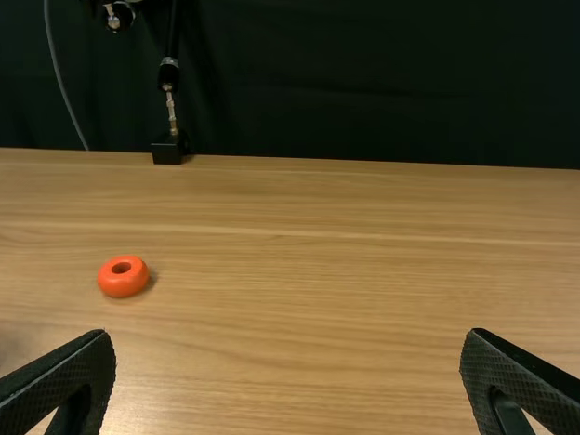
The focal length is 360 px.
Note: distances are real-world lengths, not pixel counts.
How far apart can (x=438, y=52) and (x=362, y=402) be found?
57.9 centimetres

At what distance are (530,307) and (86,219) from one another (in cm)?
48.3

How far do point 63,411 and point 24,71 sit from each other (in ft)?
2.63

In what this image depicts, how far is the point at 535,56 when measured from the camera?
595 millimetres

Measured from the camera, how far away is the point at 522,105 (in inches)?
24.97

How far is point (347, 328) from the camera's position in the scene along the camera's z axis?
0.30 meters

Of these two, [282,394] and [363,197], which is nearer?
[282,394]

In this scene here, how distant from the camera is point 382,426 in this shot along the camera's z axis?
0.23 meters

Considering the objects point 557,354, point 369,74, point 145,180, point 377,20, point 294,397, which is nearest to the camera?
point 294,397

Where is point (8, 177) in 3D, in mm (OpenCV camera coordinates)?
(-422, -60, 530)

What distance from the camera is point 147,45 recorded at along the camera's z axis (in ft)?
2.06

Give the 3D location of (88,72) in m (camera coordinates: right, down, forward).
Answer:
(-0.375, -0.270, 0.662)

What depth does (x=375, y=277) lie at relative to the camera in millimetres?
354

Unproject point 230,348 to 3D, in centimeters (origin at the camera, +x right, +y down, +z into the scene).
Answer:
(-4.7, 10.2, 27.9)

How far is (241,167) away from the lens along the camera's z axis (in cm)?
57.6

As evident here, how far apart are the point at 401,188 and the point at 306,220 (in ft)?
0.56

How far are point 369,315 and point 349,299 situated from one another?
2.4 centimetres

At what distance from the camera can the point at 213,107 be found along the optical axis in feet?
2.27

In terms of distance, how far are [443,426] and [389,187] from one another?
1.148 feet

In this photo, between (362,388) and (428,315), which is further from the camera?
(428,315)

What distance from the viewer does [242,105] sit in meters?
0.69

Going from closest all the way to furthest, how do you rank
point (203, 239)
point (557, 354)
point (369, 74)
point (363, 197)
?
point (557, 354), point (203, 239), point (363, 197), point (369, 74)
